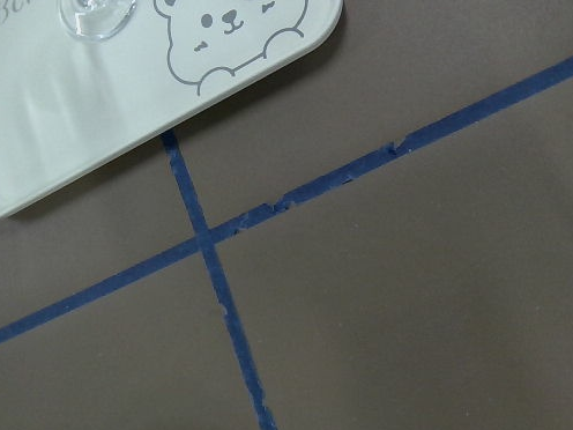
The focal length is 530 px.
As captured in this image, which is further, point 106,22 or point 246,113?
point 106,22

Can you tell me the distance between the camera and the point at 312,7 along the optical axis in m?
0.320

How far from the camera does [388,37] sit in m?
0.305

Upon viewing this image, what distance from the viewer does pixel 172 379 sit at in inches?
13.46

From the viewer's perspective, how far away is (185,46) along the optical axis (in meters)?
0.352

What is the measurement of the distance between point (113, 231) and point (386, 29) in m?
0.219

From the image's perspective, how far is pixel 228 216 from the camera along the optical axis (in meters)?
0.335

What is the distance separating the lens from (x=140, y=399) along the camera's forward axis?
0.350m

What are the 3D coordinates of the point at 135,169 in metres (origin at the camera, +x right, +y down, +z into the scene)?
(-0.101, -0.031, 0.362)

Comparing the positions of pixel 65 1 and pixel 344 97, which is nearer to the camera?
pixel 344 97

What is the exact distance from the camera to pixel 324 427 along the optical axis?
306 millimetres

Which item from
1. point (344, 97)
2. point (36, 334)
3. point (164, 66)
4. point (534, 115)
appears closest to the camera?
point (534, 115)

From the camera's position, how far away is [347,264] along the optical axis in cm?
30.6

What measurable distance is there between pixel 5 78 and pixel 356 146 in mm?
280

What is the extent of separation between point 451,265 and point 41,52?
0.327 m

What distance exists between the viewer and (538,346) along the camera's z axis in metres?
0.269

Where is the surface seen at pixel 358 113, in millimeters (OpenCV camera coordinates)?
(42, -59, 309)

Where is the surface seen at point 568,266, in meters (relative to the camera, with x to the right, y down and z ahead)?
(0.142, 0.026, 0.266)

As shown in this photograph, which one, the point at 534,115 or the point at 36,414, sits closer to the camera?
the point at 534,115

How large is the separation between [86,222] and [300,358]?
0.177 meters

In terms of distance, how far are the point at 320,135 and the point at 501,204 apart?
0.109m

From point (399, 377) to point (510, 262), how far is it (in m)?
0.086

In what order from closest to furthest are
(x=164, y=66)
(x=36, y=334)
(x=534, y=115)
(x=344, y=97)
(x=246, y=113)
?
1. (x=534, y=115)
2. (x=344, y=97)
3. (x=246, y=113)
4. (x=164, y=66)
5. (x=36, y=334)
